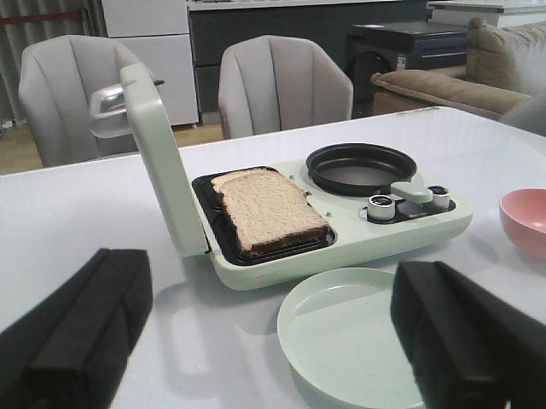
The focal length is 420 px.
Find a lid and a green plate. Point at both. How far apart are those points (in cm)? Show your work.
Lid: pixel (148, 121), depth ≈ 34.8 cm
Green plate: pixel (338, 338), depth ≈ 42.5 cm
Offset in the image plane ≈ 26.8 cm
Depth offset = 42.5 - 34.8 = 7.7 cm
Distance = sqrt(offset in the image plane^2 + depth offset^2) = sqrt(26.8^2 + 7.7^2) = 27.9 cm
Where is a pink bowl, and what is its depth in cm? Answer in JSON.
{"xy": [522, 206], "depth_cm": 58.6}
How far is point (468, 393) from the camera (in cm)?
7.2
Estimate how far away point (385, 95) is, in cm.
193.9
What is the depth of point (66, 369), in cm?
6.8
